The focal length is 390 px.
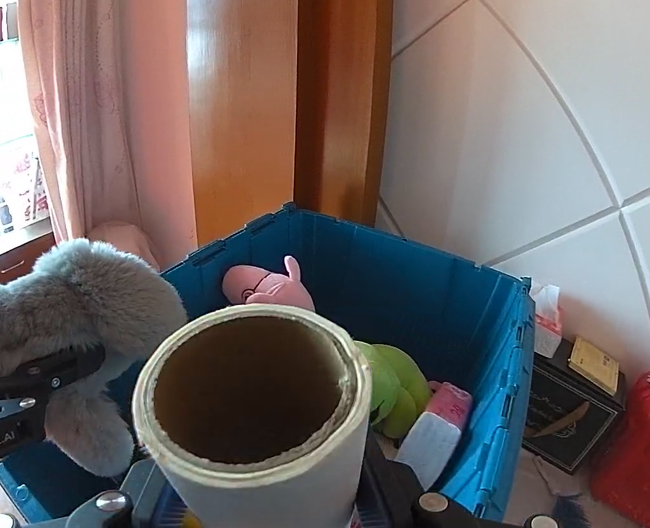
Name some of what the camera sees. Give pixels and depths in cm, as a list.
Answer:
- white paper roll (263, 438): 10.9 cm
- black box (574, 413): 51.3 cm
- green plush (396, 375): 41.9 cm
- pink curtain (80, 90): 97.9 cm
- pink pig toy (270, 286): 45.8 cm

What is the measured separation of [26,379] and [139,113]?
133.5 centimetres

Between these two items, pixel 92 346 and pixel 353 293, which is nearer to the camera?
pixel 92 346

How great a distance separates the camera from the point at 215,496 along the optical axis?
6.0 centimetres

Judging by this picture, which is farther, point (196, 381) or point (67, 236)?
point (67, 236)

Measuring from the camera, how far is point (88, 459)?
6.80 inches

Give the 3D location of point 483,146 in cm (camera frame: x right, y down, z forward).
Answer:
(28.0, -21.2, 62.3)

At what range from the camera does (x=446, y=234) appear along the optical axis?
724 mm

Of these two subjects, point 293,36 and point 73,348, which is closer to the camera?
point 73,348

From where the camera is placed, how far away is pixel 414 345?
0.631 meters

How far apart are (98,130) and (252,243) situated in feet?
3.273

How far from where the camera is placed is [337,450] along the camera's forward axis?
0.211 ft

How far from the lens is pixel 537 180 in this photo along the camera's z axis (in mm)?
585

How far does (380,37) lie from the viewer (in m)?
0.564

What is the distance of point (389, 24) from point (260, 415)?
67.0 centimetres

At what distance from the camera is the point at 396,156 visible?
730 millimetres

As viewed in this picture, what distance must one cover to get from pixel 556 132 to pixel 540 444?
52.8cm

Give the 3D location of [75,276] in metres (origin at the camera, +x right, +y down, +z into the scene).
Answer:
(-0.123, 0.002, 0.165)
